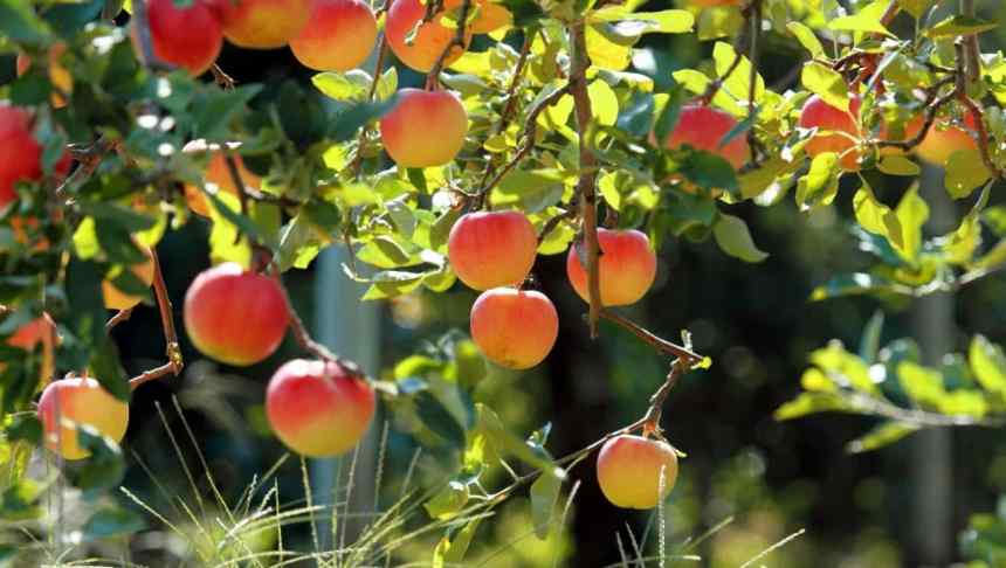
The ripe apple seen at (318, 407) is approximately 0.2ft in width.
